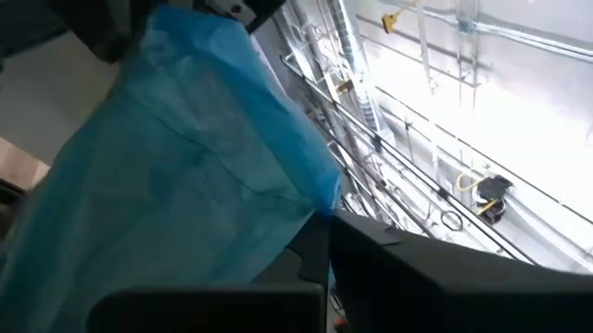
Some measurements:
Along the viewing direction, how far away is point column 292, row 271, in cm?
6
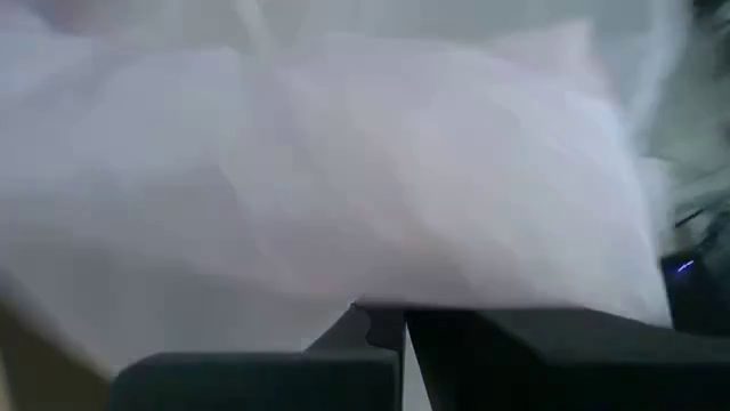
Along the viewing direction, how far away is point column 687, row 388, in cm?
3
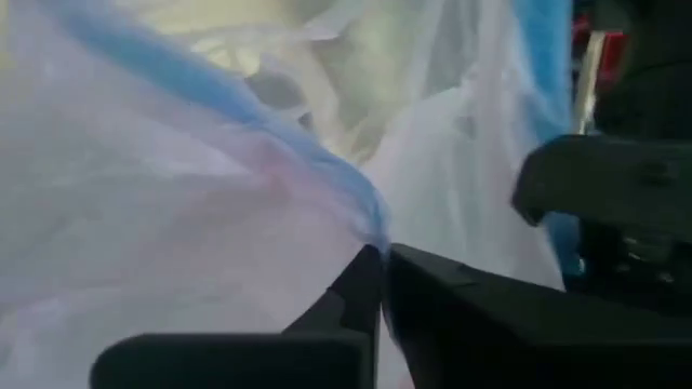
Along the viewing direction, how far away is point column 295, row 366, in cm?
4
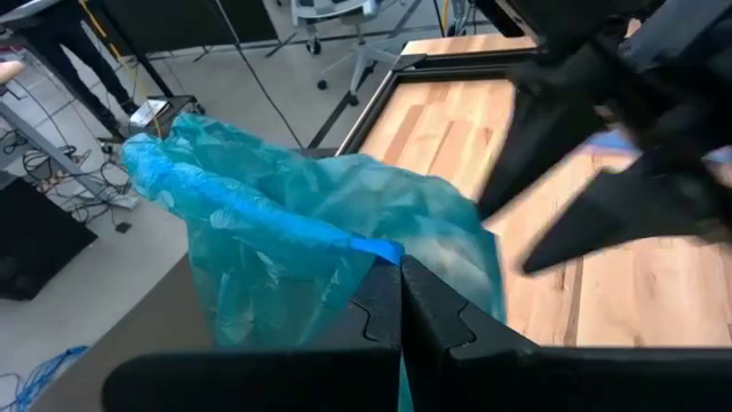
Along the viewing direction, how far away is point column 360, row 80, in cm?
230
